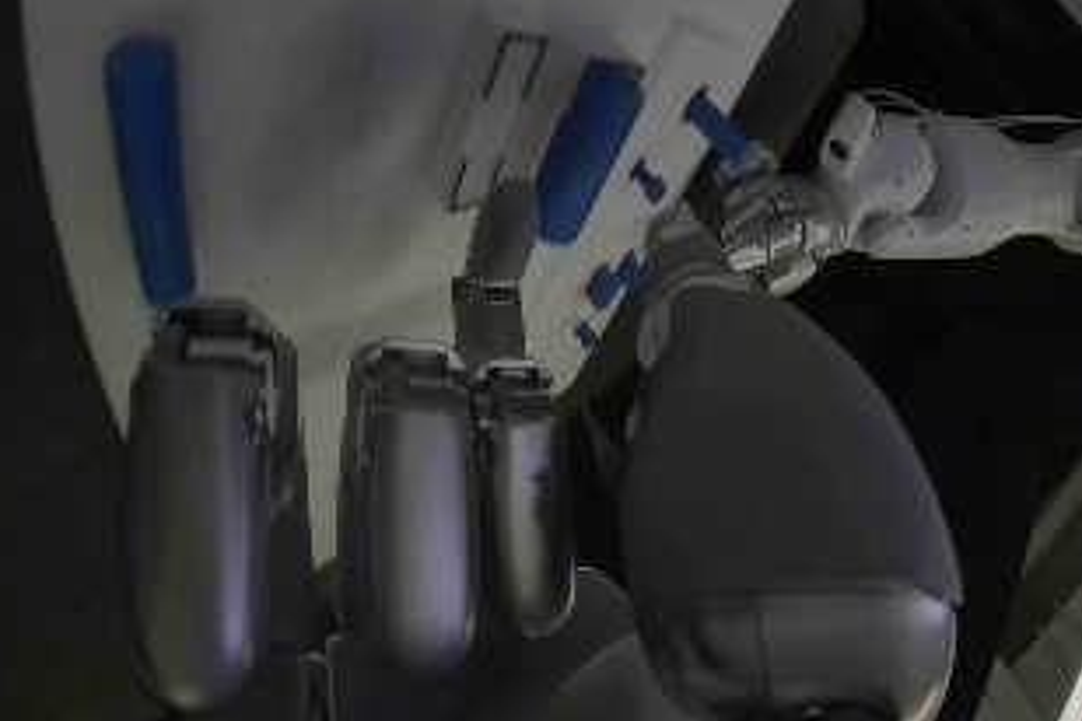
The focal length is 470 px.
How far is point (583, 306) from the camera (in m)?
0.35
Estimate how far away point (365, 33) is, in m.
0.10
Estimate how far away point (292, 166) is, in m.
0.11
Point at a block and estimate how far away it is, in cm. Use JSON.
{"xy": [586, 148], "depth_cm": 16.4}
